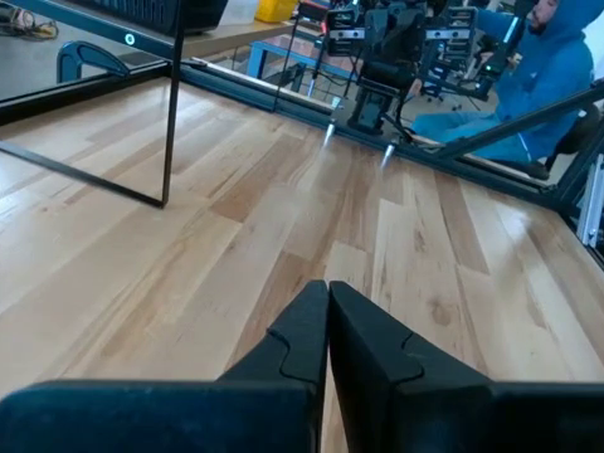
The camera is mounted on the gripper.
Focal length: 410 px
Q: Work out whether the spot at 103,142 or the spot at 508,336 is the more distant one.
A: the spot at 103,142
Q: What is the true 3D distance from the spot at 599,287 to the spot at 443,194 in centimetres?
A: 23.1 cm
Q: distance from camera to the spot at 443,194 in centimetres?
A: 62.4 cm
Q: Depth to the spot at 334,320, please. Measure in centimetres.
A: 8.7 cm
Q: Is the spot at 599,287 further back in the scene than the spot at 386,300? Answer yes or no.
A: yes
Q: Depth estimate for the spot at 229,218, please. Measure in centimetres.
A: 39.9 cm
